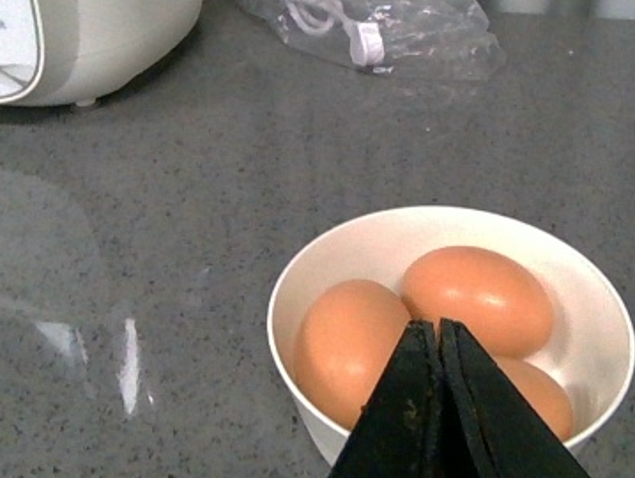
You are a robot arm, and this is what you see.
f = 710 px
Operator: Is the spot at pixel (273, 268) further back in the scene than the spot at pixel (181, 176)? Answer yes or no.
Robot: no
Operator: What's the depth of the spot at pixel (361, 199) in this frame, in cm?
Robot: roughly 37.2 centimeters
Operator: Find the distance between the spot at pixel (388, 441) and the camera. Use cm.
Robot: roughly 7.5 centimeters
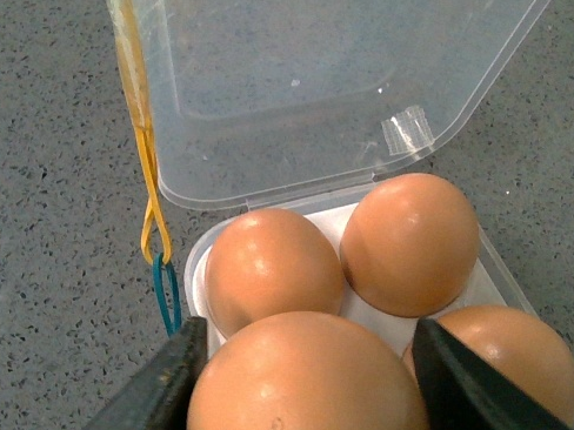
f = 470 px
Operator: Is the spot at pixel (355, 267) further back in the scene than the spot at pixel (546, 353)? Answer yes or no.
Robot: yes
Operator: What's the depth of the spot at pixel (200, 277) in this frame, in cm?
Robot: roughly 13.5 centimeters
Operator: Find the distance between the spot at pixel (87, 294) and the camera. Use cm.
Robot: roughly 17.0 centimeters
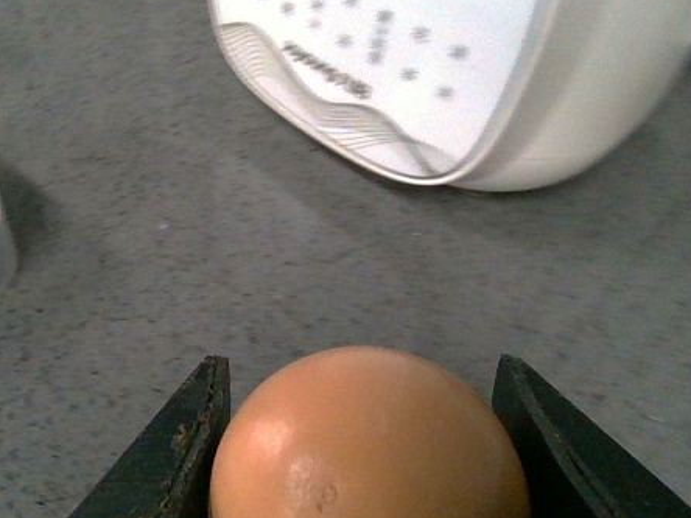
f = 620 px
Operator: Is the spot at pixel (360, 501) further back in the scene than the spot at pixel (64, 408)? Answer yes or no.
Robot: no
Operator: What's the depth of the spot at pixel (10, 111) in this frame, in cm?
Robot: roughly 29.6 centimeters
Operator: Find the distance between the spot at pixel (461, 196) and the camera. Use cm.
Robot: roughly 29.4 centimeters
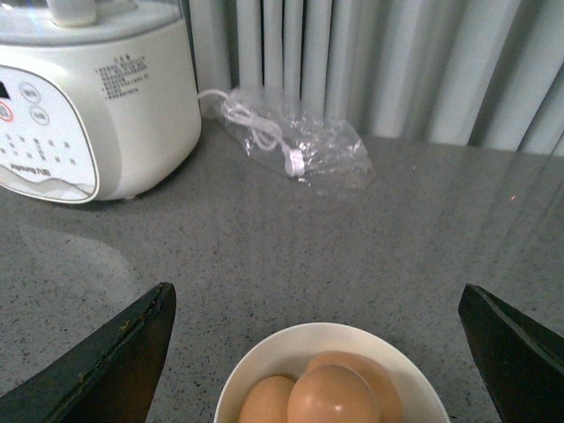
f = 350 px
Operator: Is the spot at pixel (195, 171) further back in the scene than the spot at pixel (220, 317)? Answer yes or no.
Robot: yes
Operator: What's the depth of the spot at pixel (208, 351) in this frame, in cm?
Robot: roughly 25.1 centimeters
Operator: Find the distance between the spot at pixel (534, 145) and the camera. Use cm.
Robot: roughly 51.6 centimeters
